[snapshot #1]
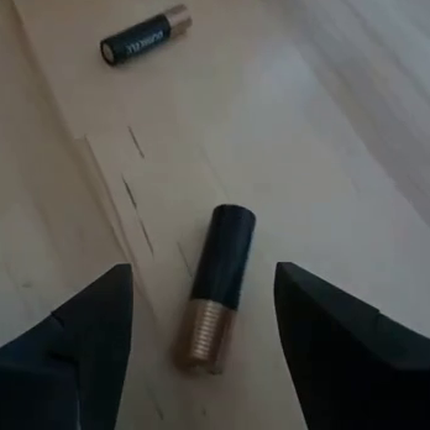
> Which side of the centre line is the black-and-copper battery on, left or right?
left
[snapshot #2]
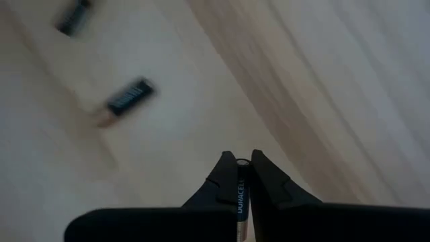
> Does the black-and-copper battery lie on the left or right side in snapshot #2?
left
